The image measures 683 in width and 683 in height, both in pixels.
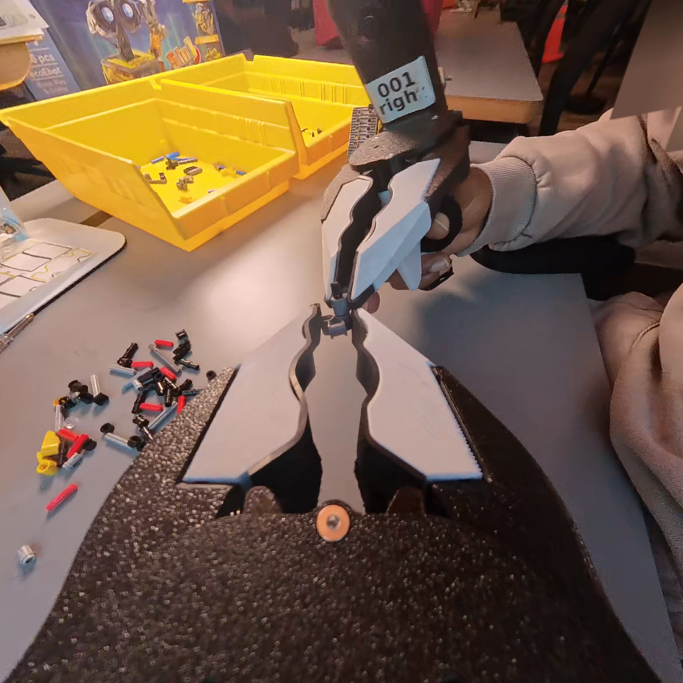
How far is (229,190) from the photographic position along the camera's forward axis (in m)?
0.327

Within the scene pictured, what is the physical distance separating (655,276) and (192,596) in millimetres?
487

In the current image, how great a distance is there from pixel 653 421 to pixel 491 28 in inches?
58.37

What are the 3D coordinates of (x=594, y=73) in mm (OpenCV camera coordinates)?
(2413, -2552, 2732)

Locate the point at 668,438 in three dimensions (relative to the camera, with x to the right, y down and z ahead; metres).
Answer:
(0.190, 0.056, 0.166)

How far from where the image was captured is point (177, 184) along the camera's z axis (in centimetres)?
41.8

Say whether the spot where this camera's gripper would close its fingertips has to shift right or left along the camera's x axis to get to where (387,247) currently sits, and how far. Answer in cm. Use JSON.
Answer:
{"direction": "right", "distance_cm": 2.2}

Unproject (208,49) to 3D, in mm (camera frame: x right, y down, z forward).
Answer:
(-237, -522, 512)

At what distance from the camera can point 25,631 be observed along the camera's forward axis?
5.70 inches

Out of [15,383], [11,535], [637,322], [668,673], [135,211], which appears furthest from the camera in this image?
[135,211]

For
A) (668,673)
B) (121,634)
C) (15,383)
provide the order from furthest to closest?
1. (15,383)
2. (668,673)
3. (121,634)

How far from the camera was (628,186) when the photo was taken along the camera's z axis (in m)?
0.263

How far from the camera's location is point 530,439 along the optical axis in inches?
7.91

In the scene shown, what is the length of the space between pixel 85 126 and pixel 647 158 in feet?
2.205

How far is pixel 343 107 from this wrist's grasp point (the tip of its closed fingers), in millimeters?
543

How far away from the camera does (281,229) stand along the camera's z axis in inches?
14.49

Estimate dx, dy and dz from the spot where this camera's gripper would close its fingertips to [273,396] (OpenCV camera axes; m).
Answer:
(-0.020, 0.031, -0.068)

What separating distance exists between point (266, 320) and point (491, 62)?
33.85 inches

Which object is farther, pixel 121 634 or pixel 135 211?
pixel 135 211

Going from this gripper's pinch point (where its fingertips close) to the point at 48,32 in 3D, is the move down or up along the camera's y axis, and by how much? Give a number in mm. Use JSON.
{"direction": "up", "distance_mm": 402}

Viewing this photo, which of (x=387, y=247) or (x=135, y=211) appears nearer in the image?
(x=387, y=247)

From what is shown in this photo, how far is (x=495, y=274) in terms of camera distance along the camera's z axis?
1.016ft

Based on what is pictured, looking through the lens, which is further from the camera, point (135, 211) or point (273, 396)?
point (135, 211)

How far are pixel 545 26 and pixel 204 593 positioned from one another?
3431mm

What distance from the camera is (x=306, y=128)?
574mm

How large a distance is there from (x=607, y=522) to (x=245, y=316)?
0.302 m

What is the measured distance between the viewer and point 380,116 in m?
0.207
